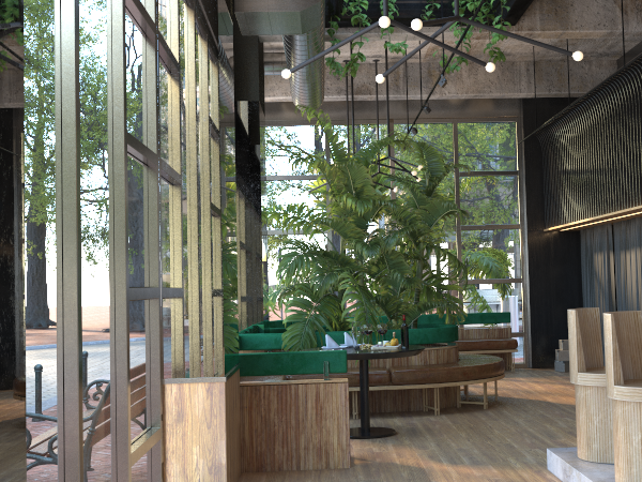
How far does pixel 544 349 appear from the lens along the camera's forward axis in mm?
13905

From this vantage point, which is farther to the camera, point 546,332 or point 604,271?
point 546,332

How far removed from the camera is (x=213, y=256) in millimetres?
5954

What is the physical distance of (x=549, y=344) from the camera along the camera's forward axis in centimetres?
1391

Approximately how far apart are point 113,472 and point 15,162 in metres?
3.15

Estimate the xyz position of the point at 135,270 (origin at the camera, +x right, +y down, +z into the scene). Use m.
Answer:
(-1.05, 0.17, 5.46)

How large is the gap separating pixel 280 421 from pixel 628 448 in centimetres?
263

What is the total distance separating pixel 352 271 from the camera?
996 cm

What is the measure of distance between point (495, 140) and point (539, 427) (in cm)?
676

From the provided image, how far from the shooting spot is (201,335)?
234 inches

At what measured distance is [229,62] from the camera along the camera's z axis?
6729mm

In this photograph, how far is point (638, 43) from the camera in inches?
492

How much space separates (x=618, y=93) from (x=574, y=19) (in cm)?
97

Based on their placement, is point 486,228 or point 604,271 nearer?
point 604,271

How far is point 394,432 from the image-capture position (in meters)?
8.31

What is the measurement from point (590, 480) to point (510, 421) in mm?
3367

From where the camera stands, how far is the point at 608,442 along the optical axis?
592 cm

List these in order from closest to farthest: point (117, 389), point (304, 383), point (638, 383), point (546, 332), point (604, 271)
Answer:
1. point (117, 389)
2. point (638, 383)
3. point (304, 383)
4. point (604, 271)
5. point (546, 332)

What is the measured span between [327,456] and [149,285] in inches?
77.6

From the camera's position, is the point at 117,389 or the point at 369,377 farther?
the point at 369,377

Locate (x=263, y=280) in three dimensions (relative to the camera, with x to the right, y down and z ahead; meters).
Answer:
(-0.60, 0.41, 10.08)

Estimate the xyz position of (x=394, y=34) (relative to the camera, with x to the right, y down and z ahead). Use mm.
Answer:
(782, -2204, 10108)

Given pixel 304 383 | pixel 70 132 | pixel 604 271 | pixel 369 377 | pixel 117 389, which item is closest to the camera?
pixel 70 132
